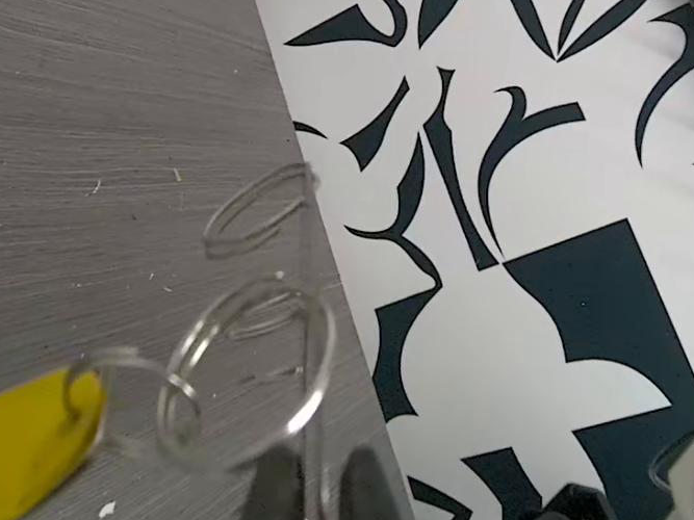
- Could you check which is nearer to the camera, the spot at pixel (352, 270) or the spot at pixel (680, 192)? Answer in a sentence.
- The spot at pixel (680, 192) is nearer.
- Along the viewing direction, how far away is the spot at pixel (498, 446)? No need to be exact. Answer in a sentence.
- That's 80 cm.
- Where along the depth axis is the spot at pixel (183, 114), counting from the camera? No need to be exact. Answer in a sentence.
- That's 61 cm.
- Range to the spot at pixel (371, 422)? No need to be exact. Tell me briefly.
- 75 cm, roughly.
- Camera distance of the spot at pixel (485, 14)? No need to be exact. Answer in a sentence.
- It's 76 cm away.
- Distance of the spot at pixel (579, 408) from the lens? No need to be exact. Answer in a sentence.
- It's roughly 76 cm from the lens.
